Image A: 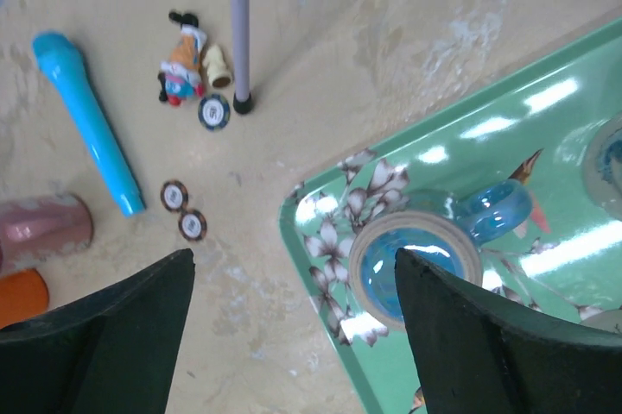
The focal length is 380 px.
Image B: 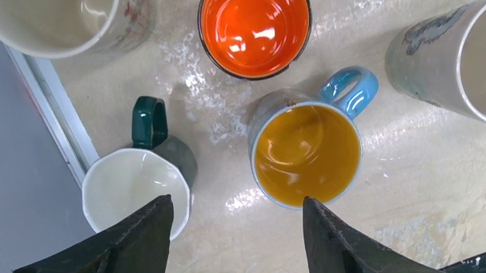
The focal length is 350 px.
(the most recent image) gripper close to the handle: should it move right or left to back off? left
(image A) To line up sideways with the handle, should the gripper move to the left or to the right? right
